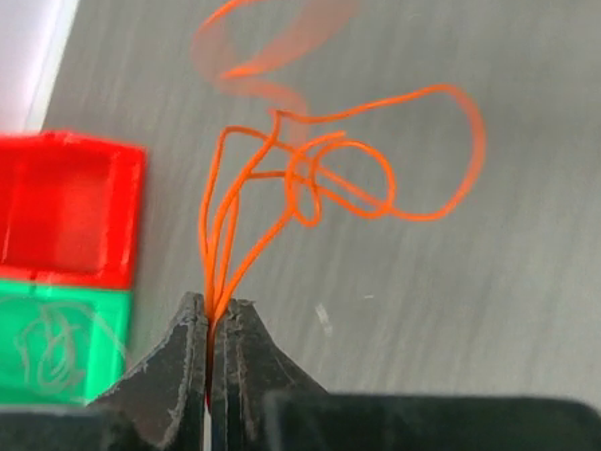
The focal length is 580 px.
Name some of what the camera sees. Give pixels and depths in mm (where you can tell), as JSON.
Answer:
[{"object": "thin orange cable", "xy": [305, 165]}, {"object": "green bin", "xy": [24, 340], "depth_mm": 519}]

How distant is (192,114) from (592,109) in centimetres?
29.9

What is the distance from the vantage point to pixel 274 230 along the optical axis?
457mm

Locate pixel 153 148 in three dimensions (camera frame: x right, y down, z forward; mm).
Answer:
(-132, -69, 506)

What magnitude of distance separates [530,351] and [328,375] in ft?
0.458

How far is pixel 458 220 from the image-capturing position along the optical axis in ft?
1.390

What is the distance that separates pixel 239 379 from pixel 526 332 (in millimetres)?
356

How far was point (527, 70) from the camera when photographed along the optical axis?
420mm

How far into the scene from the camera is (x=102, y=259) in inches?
18.05

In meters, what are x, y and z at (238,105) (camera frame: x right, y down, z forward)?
(-0.054, -0.101, 0.485)

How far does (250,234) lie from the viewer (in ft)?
1.543

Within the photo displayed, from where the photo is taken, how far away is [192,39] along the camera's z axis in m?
0.504

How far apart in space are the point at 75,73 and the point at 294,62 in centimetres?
22.3

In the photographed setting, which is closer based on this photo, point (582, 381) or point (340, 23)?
point (582, 381)

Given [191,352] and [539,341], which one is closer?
[191,352]

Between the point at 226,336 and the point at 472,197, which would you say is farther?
the point at 472,197

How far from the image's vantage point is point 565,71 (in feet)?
1.354

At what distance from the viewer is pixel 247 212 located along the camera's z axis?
1.550 feet
